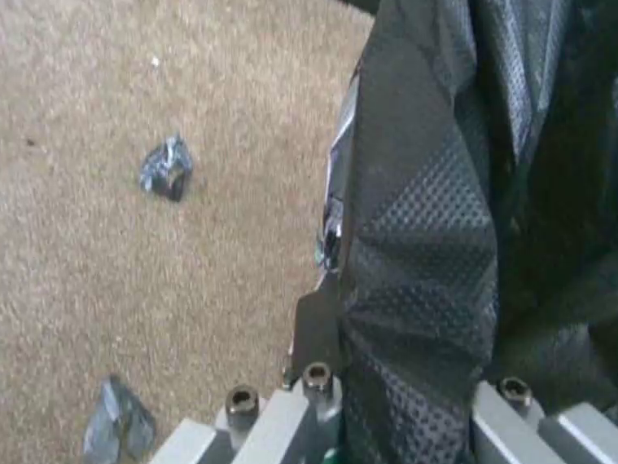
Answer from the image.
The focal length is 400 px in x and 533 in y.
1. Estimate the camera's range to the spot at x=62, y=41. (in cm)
33.8
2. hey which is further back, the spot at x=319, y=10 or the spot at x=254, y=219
spot at x=319, y=10
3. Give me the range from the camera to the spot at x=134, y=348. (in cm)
29.4
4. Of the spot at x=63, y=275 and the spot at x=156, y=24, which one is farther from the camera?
spot at x=156, y=24
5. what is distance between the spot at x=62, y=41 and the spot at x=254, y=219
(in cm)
19.2
